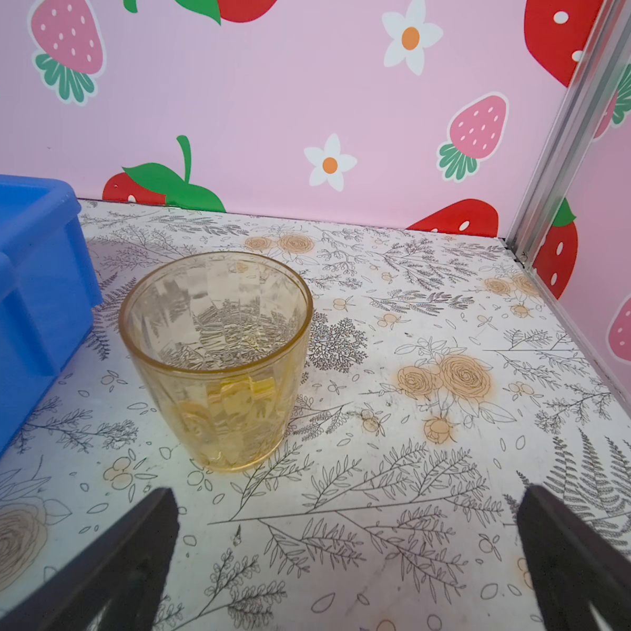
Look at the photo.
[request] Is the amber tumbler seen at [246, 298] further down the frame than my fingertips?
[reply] No.
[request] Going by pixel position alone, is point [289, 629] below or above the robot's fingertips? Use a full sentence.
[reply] Point [289, 629] appears below the robot's fingertips in the shot.
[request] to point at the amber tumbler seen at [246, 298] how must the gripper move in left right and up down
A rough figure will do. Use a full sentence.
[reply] Depth aside, aligning with the amber tumbler seen at [246, 298] needs a move of 0.06 metres left and 0.00 metres up.
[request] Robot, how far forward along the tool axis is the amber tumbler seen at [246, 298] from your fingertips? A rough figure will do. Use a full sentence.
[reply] The forward offset of the amber tumbler seen at [246, 298] from the gripper's fingertips along the approach axis is 0.12 metres.
